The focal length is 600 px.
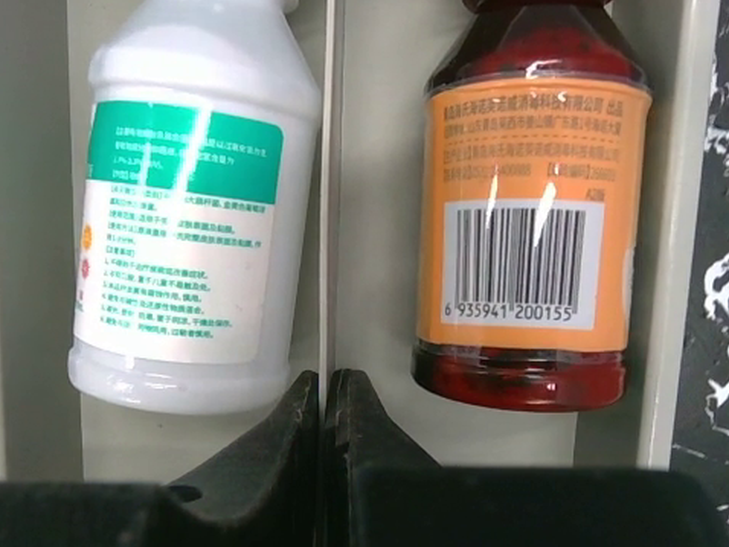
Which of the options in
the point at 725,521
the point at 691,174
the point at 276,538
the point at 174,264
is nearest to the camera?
the point at 725,521

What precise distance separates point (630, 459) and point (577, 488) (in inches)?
5.42

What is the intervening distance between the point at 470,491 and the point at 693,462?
0.32 metres

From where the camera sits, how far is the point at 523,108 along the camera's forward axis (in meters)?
0.12

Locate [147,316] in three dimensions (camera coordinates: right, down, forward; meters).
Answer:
(-0.041, 0.008, 0.112)

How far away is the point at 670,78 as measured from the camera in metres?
0.13

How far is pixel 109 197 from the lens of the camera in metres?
0.11

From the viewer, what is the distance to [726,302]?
28.3 cm

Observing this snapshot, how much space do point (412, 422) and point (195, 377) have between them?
0.08 m

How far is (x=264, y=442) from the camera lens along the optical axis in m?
0.09

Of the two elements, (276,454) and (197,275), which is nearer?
(276,454)

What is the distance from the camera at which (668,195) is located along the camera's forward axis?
135 mm

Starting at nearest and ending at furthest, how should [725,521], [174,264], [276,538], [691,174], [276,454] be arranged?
[725,521]
[276,538]
[276,454]
[174,264]
[691,174]

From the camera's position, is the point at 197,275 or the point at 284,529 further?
the point at 197,275

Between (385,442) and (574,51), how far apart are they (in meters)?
0.08

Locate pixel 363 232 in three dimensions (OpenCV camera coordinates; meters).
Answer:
(0.000, -0.010, 0.154)

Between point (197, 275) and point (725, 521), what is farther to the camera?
point (197, 275)

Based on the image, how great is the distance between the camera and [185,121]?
11.1 cm

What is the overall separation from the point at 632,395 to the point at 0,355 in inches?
6.22

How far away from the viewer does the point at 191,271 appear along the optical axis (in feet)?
0.37

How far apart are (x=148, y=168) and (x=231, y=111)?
0.060 feet

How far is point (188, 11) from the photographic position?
116mm

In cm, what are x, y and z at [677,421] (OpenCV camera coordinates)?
(15.5, 7.3, 29.1)
